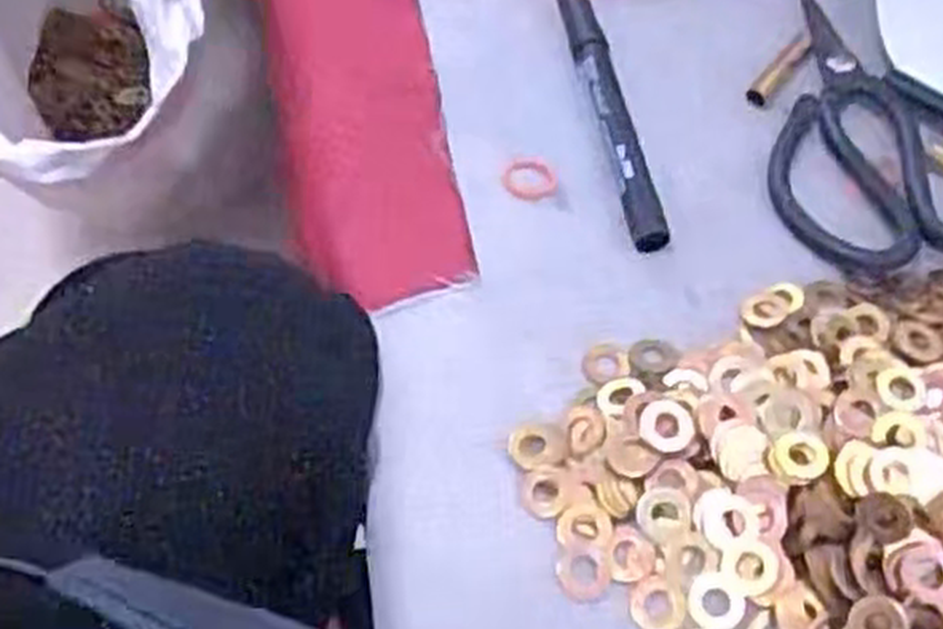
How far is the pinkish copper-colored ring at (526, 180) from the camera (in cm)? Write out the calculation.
Opposite edges: (501, 180), (557, 180)
True span ~ 2.2 cm
Apparent span = 557 - 501 = 56 px
Focal length ~ 1090 px
Distance = focal length * true span / apparent span = 1090 * 2.2 / 56 = 42.8 cm
